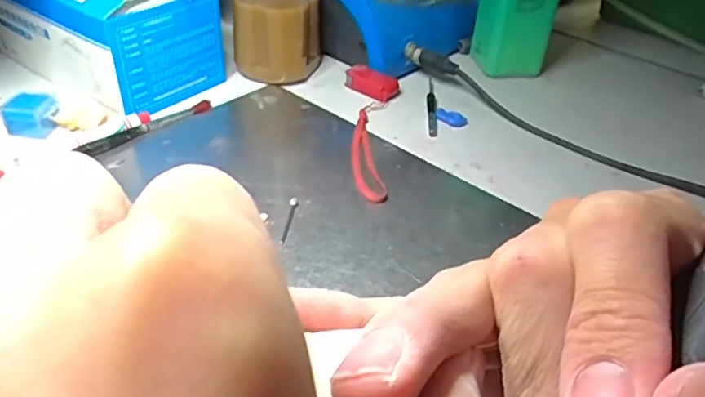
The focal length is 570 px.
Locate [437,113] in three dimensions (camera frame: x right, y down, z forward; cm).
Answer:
(6.9, -6.9, 45.8)

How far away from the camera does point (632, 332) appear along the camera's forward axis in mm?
100

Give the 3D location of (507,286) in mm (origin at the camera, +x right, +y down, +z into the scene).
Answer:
(32, 18, 119)

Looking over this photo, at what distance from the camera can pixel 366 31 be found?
0.484 m

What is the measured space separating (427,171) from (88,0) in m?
0.265

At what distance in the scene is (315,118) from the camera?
44.9cm

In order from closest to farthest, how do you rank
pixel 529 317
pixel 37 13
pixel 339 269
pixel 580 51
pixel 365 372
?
pixel 365 372, pixel 529 317, pixel 339 269, pixel 37 13, pixel 580 51

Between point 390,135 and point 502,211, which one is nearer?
point 502,211

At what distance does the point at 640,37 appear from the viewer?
59.7cm

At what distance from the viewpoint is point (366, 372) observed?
8.8cm

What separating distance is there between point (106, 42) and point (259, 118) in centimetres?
11.9

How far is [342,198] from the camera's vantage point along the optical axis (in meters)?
0.363

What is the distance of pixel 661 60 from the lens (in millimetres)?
562

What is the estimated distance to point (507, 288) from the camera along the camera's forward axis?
11.9 centimetres

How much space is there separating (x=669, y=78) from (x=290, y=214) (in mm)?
407

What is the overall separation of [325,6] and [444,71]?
122mm

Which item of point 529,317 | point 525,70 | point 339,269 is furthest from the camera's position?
point 525,70

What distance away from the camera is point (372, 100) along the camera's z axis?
1.520 feet

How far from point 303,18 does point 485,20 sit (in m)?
0.170

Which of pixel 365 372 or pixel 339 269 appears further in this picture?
pixel 339 269

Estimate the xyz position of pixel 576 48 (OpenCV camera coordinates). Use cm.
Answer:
(23.1, -15.4, 58.8)

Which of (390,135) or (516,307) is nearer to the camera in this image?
(516,307)

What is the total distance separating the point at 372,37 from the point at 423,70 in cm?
5.6
